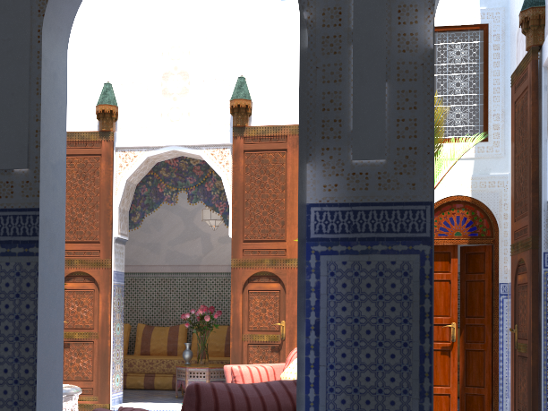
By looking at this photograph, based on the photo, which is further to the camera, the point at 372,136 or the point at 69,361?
the point at 69,361

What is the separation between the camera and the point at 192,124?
6.97m

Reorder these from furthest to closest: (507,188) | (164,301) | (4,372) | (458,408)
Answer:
(164,301)
(458,408)
(507,188)
(4,372)

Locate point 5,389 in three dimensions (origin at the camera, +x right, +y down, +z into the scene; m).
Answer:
(-0.72, 0.49, 2.06)

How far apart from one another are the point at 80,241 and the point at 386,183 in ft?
17.5

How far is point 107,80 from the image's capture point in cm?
717

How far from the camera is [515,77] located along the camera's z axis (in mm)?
5214

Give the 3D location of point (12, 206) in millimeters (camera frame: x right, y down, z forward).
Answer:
(-705, 4, 2130)

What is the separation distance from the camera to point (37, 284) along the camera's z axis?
2.09m

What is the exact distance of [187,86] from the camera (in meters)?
7.03

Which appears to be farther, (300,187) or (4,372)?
(4,372)

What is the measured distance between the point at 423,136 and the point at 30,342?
45.5 inches

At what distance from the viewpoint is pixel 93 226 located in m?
6.93

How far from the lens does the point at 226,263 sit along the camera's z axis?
9.11 metres

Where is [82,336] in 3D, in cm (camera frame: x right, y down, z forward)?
(-168, 115, 680)

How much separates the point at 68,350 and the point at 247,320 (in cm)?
163

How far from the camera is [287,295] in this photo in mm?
6554

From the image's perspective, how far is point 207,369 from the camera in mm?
7425

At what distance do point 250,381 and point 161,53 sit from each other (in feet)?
10.3

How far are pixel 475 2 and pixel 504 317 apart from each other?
260 centimetres

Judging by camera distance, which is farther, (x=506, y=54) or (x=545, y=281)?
(x=506, y=54)

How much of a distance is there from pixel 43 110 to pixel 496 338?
16.6 feet

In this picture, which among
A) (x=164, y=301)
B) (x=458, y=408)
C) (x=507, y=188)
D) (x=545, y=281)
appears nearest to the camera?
(x=545, y=281)
